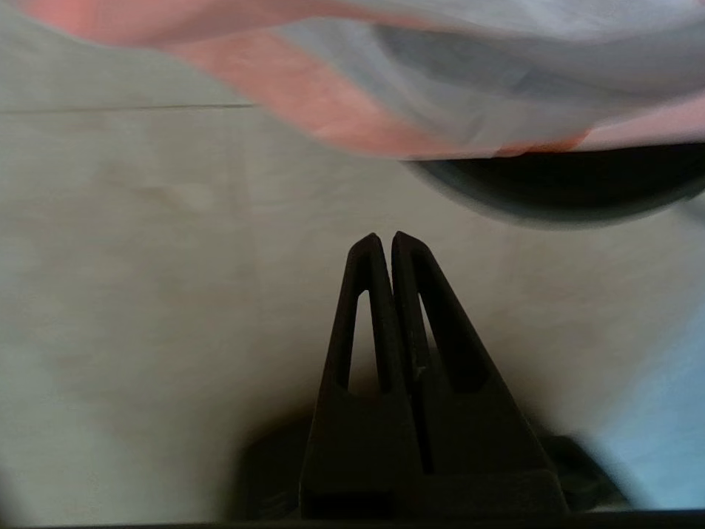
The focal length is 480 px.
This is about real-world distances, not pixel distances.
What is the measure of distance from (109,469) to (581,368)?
678mm

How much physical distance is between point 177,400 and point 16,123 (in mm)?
362

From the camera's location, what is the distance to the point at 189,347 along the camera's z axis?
57.7cm

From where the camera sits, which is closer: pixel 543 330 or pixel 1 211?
pixel 1 211

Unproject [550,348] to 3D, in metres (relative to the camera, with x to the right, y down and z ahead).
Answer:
(0.266, 0.114, 0.653)

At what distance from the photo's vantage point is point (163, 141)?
1.526ft

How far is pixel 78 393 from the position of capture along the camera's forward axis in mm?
589

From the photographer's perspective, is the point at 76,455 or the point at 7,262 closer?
the point at 7,262

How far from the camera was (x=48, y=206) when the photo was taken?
1.577 ft

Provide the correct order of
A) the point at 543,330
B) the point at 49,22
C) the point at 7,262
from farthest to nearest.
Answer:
1. the point at 543,330
2. the point at 7,262
3. the point at 49,22

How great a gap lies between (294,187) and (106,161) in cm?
18.4

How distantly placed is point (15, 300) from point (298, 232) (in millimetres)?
319

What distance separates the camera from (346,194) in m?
0.510

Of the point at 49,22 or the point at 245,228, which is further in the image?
the point at 245,228

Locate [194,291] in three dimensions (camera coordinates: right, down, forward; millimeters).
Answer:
(-179, 30, 542)

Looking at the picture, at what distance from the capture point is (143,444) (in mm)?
644

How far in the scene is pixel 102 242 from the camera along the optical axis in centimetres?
50.4

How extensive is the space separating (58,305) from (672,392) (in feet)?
2.805

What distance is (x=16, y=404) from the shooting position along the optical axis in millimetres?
587

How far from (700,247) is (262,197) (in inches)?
21.15

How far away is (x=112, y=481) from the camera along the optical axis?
0.672 metres

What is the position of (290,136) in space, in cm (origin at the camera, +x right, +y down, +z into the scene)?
(-6.2, -12.6, 47.5)

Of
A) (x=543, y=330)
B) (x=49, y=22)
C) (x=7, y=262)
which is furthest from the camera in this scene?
(x=543, y=330)
